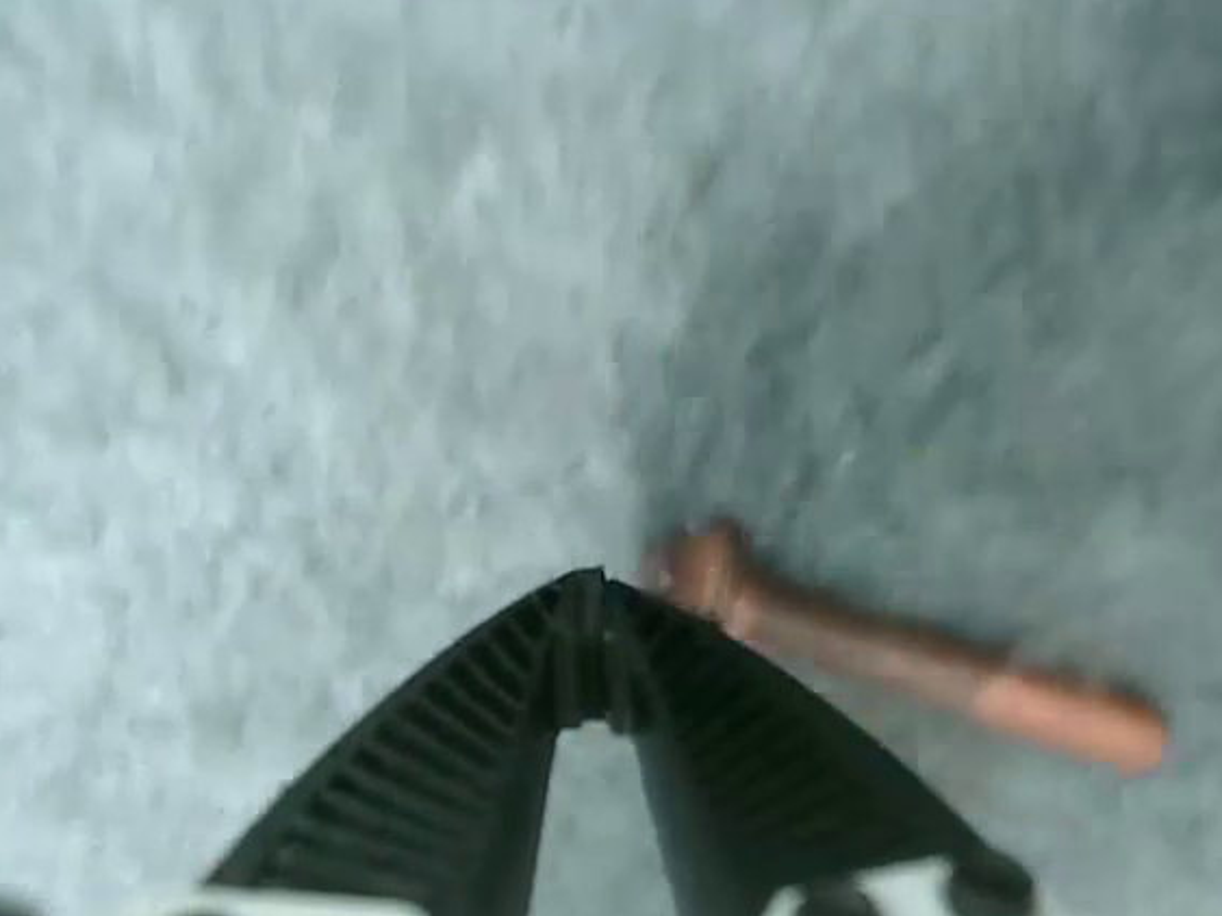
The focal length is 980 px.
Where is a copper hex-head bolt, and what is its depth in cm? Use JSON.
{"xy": [710, 574], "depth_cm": 12.7}
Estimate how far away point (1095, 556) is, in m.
0.123
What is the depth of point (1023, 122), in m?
0.097
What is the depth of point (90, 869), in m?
0.182
